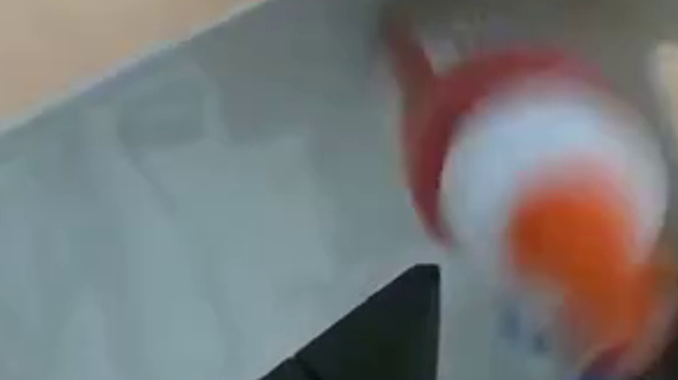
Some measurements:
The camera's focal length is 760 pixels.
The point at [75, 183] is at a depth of 19.5 cm.
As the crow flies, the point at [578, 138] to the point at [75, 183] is 13.3 cm.
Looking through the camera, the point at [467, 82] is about 11.5 cm away.
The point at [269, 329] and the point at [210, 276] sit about 2.1 cm from each other.
